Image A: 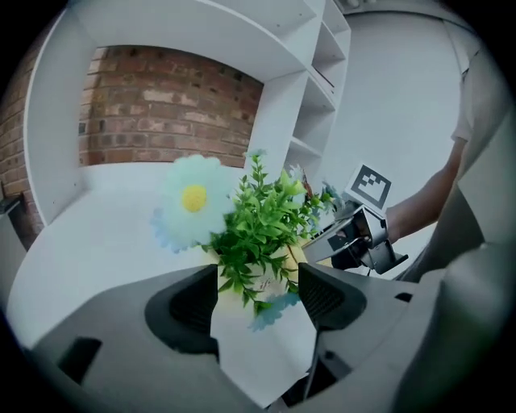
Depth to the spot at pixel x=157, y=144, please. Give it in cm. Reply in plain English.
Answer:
The spot at pixel x=157, y=144 appears at a camera distance of 37.8 cm.
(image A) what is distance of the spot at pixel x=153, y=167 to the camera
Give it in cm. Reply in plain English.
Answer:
The spot at pixel x=153, y=167 is at a depth of 35.4 cm.
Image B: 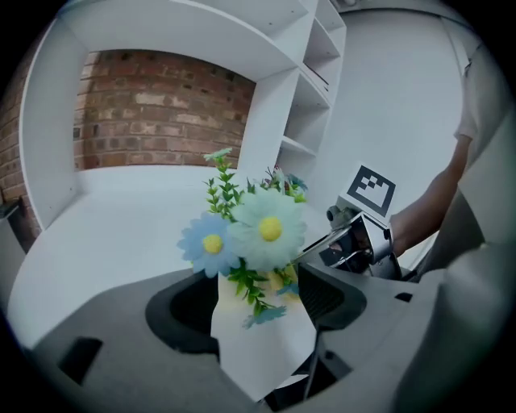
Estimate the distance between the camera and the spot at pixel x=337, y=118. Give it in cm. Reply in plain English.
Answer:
In camera coordinates, the spot at pixel x=337, y=118 has a depth of 43.7 cm.
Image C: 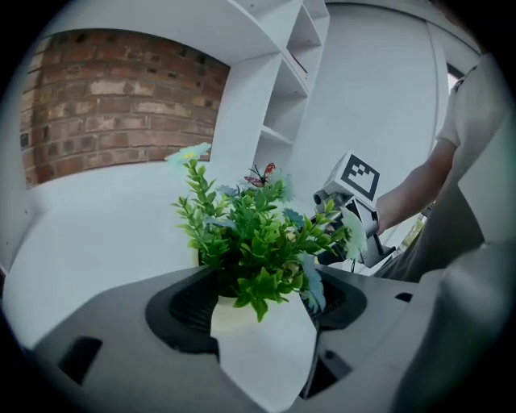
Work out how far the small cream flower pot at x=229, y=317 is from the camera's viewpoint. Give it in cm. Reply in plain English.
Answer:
The photo places the small cream flower pot at x=229, y=317 at a depth of 12.2 cm.
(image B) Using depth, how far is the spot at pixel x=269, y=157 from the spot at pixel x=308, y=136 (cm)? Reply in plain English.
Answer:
distance from the spot at pixel x=269, y=157 to the spot at pixel x=308, y=136 is roughly 31.8 cm
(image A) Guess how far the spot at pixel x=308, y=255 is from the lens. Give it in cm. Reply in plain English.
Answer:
Along the camera's viewing axis, the spot at pixel x=308, y=255 is 16.7 cm out.
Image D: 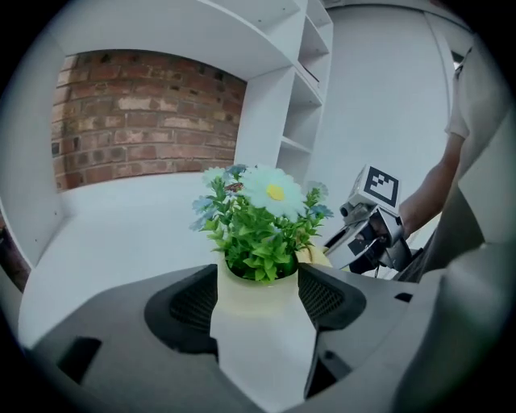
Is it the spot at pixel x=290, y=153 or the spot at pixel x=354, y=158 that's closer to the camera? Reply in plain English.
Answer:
Of the spot at pixel x=290, y=153 and the spot at pixel x=354, y=158, the lower depth value goes to the spot at pixel x=354, y=158.
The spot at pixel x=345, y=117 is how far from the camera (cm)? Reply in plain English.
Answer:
The camera depth at the spot at pixel x=345, y=117 is 41.5 cm.
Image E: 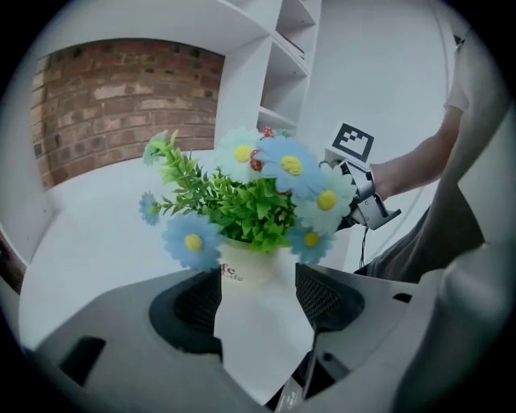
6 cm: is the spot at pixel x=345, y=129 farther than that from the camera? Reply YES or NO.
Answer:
YES.
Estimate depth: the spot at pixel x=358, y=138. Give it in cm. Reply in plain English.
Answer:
The range from the camera to the spot at pixel x=358, y=138 is 12.9 cm.
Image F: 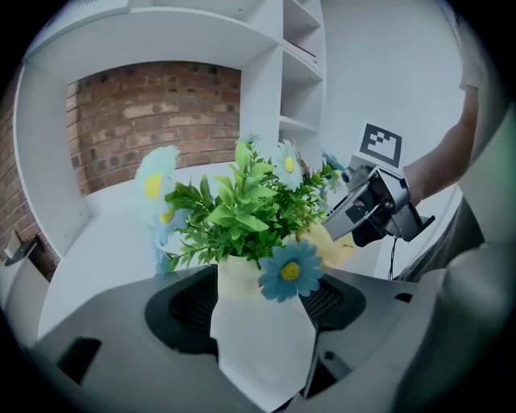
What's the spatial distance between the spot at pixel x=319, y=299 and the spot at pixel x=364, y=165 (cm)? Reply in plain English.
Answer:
The spot at pixel x=364, y=165 lies at a distance from the spot at pixel x=319, y=299 of about 16.1 cm.
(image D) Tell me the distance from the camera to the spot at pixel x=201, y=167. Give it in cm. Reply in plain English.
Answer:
The spot at pixel x=201, y=167 sits 52.0 cm from the camera.
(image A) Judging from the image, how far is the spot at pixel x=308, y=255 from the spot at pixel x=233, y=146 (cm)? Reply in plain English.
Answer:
From the spot at pixel x=308, y=255 to the spot at pixel x=233, y=146 it is 60.0 cm.
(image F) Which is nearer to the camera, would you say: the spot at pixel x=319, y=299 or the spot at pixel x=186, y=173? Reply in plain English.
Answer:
Between the spot at pixel x=186, y=173 and the spot at pixel x=319, y=299, the nearer to the camera turns out to be the spot at pixel x=319, y=299.
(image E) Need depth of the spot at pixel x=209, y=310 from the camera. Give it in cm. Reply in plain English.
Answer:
Relative to the camera, the spot at pixel x=209, y=310 sits at a depth of 6.3 cm.
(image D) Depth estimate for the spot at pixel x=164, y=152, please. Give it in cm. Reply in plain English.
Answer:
The depth of the spot at pixel x=164, y=152 is 38.4 cm.
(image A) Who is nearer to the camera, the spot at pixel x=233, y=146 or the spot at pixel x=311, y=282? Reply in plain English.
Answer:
When the spot at pixel x=233, y=146 and the spot at pixel x=311, y=282 are compared by distance to the camera, the closer is the spot at pixel x=311, y=282.
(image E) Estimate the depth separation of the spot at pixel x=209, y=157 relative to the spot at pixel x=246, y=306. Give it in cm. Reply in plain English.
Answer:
Behind the spot at pixel x=246, y=306, at a greater camera distance, sits the spot at pixel x=209, y=157, by 37.9 cm.
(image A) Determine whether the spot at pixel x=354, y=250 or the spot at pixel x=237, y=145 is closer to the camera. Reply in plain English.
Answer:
Out of the spot at pixel x=354, y=250 and the spot at pixel x=237, y=145, closest to the camera is the spot at pixel x=354, y=250.
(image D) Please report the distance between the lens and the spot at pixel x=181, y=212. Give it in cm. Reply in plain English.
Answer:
In camera coordinates, the spot at pixel x=181, y=212 has a depth of 33.1 cm.
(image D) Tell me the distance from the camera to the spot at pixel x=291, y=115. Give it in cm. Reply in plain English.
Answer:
The photo places the spot at pixel x=291, y=115 at a depth of 56.4 cm.
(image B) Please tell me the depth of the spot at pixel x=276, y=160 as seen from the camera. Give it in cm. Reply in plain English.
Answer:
The spot at pixel x=276, y=160 sits 73.0 cm from the camera.
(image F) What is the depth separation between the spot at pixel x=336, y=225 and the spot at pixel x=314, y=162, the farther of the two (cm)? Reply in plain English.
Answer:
The camera's distance to the spot at pixel x=314, y=162 is greater than its distance to the spot at pixel x=336, y=225 by 40.7 cm.
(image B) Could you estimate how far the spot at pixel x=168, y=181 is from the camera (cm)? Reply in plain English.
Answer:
The spot at pixel x=168, y=181 appears at a camera distance of 41.4 cm.
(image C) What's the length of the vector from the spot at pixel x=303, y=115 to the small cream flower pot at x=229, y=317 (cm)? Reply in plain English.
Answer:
The small cream flower pot at x=229, y=317 lies at a distance from the spot at pixel x=303, y=115 of about 71.0 cm.
